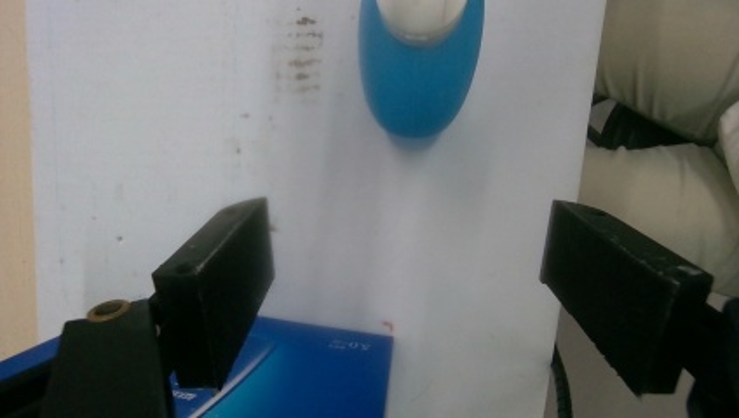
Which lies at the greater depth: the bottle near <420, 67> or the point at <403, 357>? The point at <403, 357>.
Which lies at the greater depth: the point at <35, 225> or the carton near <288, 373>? The point at <35, 225>.
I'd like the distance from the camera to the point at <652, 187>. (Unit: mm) 425 mm.
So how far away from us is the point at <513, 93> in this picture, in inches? 12.1 in.
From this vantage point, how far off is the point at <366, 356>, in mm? 305 mm.
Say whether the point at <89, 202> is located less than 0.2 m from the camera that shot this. Nope.
